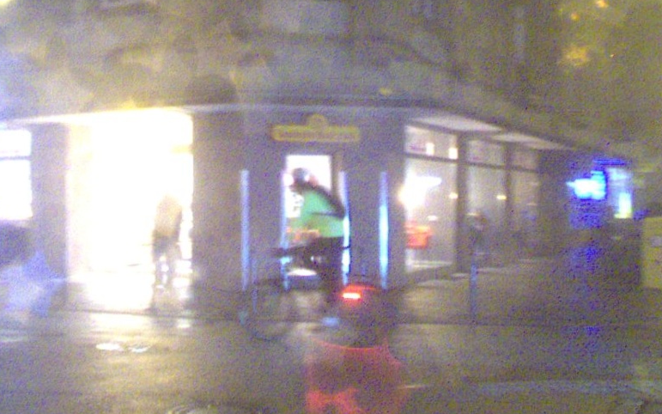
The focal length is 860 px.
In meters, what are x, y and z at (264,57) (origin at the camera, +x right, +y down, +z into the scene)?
(-1.15, -2.46, 14.43)

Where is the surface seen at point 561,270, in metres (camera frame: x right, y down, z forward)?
(4.78, 1.30, 19.02)

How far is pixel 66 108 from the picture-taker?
567 inches

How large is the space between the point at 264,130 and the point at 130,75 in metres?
3.02

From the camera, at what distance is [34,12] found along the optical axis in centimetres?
1625

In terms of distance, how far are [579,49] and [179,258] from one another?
852 inches

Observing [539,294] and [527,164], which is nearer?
[539,294]

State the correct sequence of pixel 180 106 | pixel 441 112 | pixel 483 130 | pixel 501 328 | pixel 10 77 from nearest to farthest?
pixel 501 328, pixel 180 106, pixel 441 112, pixel 10 77, pixel 483 130

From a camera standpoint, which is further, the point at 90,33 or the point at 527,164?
the point at 527,164

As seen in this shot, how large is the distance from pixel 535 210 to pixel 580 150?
11.1 ft

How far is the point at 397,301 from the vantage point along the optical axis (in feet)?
30.4

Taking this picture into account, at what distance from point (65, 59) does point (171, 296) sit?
527 cm

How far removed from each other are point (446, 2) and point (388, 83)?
157 inches

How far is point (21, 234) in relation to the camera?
1648 cm

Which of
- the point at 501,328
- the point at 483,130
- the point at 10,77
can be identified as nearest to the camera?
the point at 501,328

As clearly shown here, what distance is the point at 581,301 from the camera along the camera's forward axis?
46.0ft

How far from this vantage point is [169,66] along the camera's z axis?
15055 millimetres

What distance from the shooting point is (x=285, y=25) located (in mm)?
14611

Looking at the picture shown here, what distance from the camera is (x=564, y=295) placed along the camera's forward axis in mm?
14627

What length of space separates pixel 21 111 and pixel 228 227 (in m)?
4.38

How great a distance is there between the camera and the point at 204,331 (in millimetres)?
14544

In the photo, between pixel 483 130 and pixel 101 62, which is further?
pixel 483 130

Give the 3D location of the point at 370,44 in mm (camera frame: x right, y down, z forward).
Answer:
(649, -2741, 14977)
